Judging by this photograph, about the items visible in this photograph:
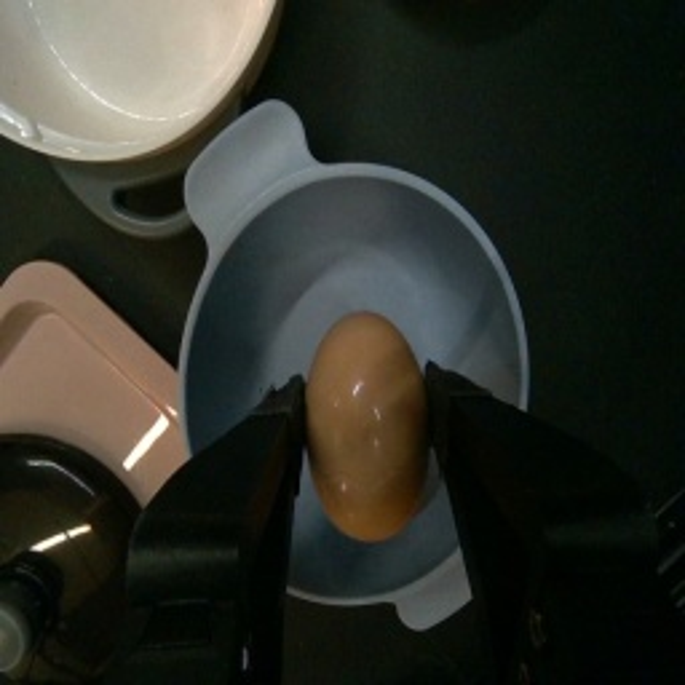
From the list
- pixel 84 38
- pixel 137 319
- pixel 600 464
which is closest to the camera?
pixel 600 464

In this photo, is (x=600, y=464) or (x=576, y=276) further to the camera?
(x=576, y=276)

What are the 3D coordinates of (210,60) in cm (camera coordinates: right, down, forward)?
(-4.8, -7.7, 15.1)

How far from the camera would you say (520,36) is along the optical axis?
166mm

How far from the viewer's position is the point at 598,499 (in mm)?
73

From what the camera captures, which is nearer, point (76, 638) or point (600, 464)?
point (600, 464)

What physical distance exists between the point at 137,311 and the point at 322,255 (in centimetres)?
8.0

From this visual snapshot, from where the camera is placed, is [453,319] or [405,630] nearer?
[453,319]

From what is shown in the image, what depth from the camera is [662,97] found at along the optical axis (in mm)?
171

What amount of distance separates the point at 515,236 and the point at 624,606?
5.18 inches

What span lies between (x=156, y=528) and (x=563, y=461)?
0.077m

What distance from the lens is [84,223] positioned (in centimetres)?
16.6

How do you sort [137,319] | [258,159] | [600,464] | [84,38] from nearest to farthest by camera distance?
[600,464], [258,159], [84,38], [137,319]

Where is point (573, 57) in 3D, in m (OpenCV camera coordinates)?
(0.094, -0.087, 0.168)

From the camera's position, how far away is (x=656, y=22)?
167mm

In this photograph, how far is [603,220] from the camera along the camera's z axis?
0.178m

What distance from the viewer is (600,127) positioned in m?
0.172

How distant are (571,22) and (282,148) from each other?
0.130 metres

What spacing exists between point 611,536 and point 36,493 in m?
0.205

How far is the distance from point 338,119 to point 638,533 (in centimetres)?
14.4

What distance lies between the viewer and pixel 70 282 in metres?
0.164

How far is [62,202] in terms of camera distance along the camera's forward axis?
0.164m

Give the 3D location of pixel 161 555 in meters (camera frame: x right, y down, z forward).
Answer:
(-0.031, 0.027, 0.071)
